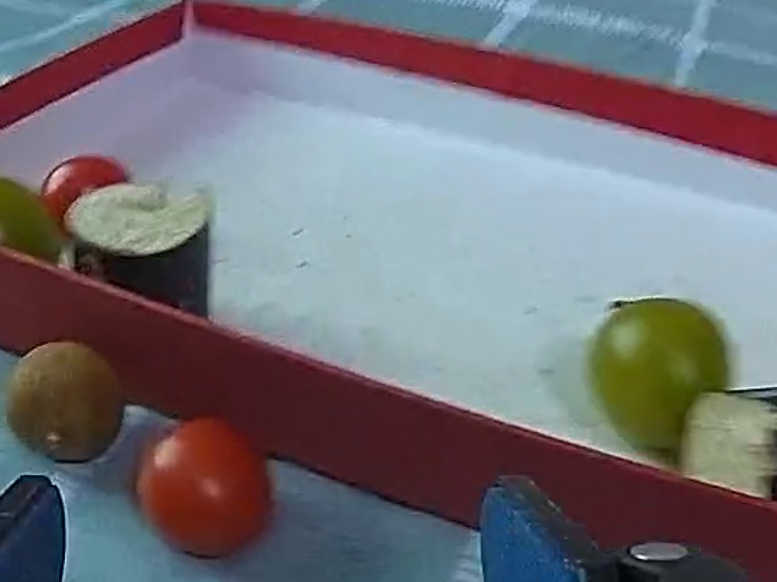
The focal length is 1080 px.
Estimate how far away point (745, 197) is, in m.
0.34
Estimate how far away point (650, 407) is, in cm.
22.7
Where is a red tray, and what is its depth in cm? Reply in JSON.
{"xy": [328, 418], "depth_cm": 21.8}
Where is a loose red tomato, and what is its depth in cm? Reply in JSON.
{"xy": [204, 484], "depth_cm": 20.3}
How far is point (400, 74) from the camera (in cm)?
38.7
